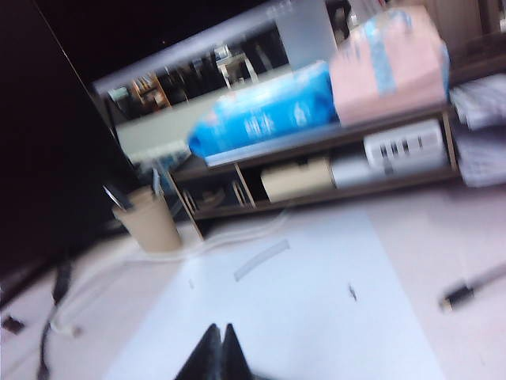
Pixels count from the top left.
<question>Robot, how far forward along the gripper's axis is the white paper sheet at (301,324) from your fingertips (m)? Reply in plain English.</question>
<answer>0.157m along the approach axis.</answer>
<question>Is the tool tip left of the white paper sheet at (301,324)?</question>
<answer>yes</answer>
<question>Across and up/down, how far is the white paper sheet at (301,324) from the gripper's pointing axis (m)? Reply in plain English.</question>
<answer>Move 0.046m right and 0.199m down.</answer>
